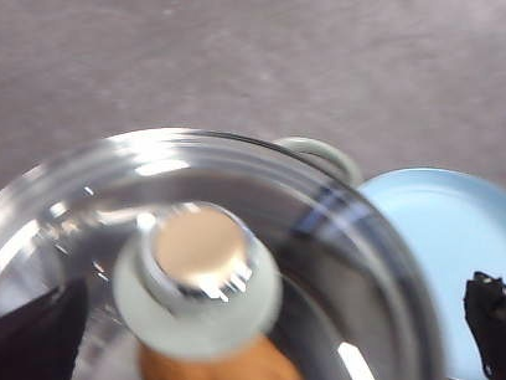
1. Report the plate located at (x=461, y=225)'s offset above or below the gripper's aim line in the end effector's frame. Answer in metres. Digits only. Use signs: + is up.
-0.145
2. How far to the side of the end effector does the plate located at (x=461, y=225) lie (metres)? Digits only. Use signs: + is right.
0.164
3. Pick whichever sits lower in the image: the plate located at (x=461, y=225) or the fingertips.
the fingertips
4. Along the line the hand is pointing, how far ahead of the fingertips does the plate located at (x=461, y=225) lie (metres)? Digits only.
0.346
